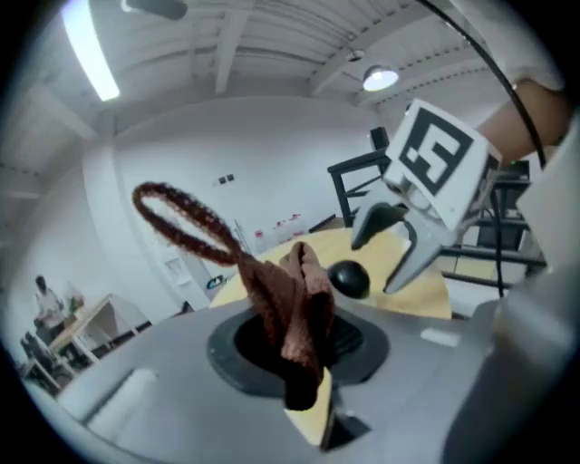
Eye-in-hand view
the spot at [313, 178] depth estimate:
7.8 feet
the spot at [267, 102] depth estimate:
6.0 feet
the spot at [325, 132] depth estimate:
8.1 feet
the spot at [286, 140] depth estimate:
6.8 feet
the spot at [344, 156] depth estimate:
9.0 feet
